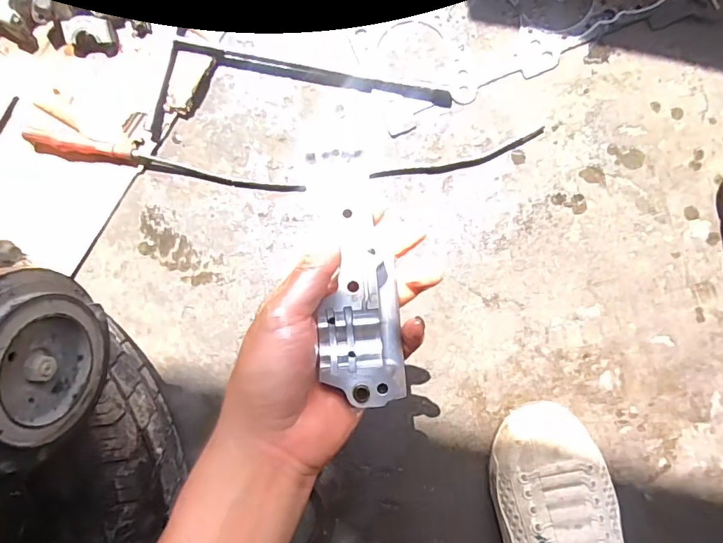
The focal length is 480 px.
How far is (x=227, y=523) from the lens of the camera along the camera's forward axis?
22.7 centimetres

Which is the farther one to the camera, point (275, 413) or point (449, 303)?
point (449, 303)

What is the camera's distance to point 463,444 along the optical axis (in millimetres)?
468

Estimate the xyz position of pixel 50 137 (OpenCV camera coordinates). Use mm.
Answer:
(-314, -135, 481)

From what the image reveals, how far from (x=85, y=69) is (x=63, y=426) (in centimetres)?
40.8

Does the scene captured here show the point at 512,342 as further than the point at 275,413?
Yes

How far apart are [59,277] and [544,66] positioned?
46.9 centimetres

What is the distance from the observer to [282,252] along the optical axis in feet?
1.60

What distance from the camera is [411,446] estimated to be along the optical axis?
1.538ft

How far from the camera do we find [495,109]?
1.589ft

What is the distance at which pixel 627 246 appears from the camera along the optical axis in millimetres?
471

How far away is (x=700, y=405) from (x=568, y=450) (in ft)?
0.50

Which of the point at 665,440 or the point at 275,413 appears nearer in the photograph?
the point at 275,413

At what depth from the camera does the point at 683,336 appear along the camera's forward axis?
46.4 cm

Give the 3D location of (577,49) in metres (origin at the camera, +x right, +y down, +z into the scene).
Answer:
(0.222, -0.228, 0.487)

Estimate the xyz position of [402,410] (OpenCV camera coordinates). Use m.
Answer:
(0.040, 0.137, 0.469)

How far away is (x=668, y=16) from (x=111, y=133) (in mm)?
581

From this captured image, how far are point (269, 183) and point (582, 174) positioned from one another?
0.32 m

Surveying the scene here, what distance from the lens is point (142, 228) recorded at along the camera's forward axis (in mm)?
499

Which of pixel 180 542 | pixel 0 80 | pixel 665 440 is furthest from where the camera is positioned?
pixel 0 80

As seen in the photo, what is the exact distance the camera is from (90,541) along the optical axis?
0.35m

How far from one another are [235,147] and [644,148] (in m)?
0.41

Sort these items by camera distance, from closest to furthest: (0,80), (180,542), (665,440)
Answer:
(180,542), (665,440), (0,80)
